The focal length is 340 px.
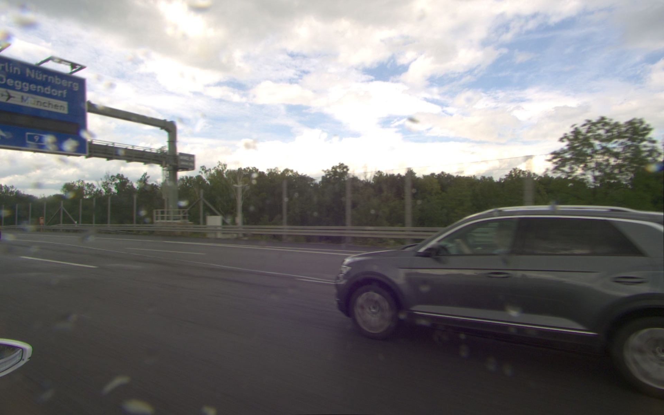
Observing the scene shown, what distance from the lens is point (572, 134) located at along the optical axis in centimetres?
3898

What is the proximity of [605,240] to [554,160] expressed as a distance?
146 ft

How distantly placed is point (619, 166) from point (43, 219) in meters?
71.4

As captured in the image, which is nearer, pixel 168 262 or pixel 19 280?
pixel 19 280

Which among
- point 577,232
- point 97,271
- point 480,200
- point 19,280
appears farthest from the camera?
point 480,200

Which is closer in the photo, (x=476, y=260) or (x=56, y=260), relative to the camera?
(x=476, y=260)

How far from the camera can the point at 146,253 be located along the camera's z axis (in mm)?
14260

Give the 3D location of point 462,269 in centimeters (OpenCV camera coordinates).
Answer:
(136, 56, 355)

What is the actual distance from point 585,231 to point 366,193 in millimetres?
55766

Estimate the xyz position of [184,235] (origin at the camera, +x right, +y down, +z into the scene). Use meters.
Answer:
(-12.68, 1.80, 29.00)

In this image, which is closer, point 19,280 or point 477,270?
point 477,270

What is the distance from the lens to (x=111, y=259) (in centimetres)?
1247

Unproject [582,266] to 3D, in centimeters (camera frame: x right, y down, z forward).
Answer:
(224, 45, 303)

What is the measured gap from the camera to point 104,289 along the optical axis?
7.14 m

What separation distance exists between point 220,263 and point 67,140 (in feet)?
61.6

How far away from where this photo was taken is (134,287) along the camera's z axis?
7.34m

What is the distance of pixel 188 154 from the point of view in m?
32.4

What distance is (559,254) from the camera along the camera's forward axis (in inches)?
123

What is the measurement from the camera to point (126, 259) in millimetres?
12147

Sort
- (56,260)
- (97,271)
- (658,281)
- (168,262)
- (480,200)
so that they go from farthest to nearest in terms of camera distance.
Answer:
(480,200), (56,260), (168,262), (97,271), (658,281)

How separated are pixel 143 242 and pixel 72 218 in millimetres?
26393

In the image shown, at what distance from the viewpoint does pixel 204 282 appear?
25.3 feet

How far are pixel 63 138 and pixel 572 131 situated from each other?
48.7m
